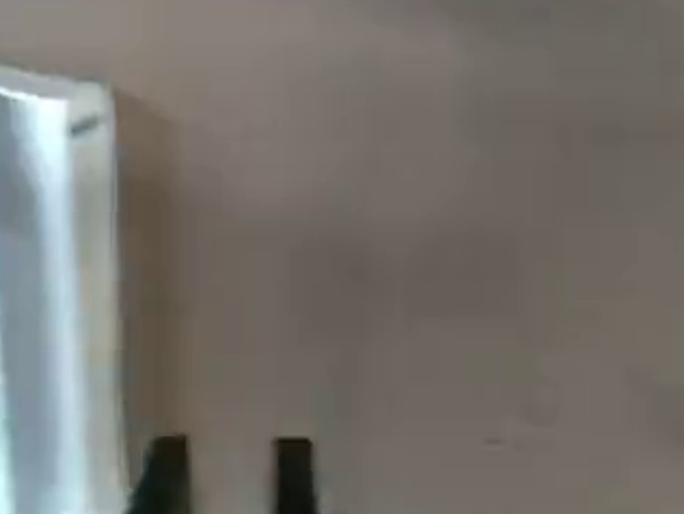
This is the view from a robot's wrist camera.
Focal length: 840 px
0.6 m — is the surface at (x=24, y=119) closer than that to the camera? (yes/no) yes
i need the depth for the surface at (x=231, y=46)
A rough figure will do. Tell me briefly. 0.25 m or so.
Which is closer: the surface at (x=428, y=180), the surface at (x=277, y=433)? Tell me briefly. The nearer one is the surface at (x=428, y=180).
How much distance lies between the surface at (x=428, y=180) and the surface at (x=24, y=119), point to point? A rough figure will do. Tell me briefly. Around 0.14 m.
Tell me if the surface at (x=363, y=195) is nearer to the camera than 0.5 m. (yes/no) yes
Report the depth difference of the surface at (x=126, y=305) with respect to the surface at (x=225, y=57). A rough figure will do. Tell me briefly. 0.06 m more distance.
